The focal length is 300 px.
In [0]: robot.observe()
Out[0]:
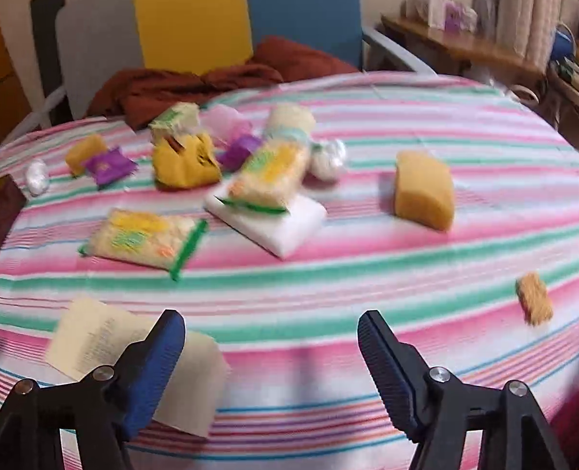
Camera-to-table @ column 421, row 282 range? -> 21.4 centimetres
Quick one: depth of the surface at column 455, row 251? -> 23.2 centimetres
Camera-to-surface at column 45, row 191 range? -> 31.6 centimetres
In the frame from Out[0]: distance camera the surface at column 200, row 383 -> 12.6 centimetres
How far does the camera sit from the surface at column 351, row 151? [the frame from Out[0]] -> 33.3 centimetres
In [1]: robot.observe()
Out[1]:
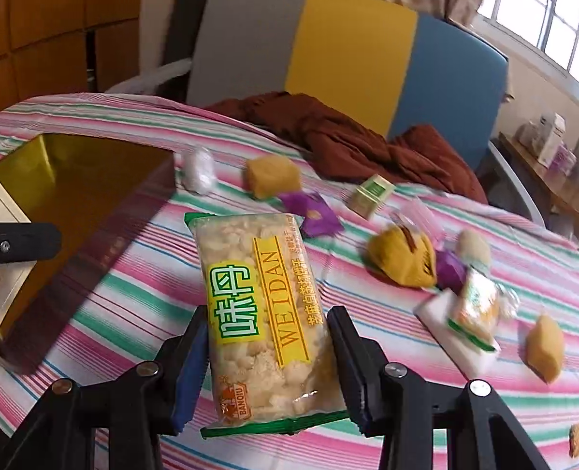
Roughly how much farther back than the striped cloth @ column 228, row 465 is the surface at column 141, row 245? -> 12.3 centimetres
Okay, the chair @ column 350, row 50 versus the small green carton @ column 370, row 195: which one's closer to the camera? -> The small green carton
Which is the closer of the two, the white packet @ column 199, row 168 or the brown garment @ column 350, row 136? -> The white packet
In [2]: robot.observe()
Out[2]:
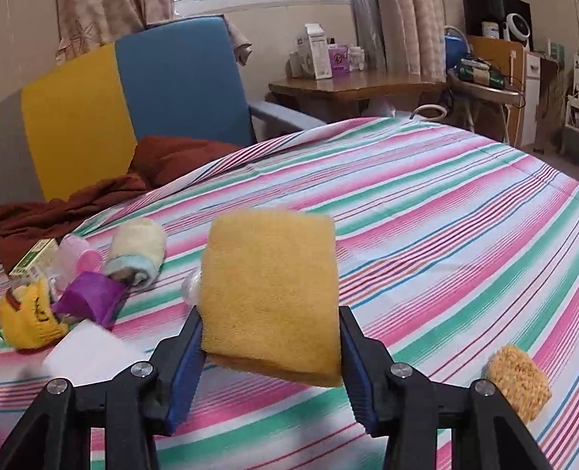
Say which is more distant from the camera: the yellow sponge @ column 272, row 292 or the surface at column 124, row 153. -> The surface at column 124, row 153
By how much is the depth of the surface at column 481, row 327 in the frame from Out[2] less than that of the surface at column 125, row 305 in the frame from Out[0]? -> 4.3 centimetres
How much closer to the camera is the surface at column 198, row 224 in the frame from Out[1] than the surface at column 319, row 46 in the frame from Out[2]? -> 83.3 centimetres
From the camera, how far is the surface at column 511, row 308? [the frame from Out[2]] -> 16.3 centimetres
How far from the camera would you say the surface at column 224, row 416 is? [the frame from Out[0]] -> 15.3 centimetres
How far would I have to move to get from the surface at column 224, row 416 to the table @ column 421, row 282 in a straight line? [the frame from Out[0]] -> 17.0 centimetres
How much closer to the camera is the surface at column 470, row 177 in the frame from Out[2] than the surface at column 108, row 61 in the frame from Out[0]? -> 46.6 centimetres
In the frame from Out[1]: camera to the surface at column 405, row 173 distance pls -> 45.0 centimetres
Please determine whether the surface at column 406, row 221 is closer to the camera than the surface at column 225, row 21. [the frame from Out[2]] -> Yes
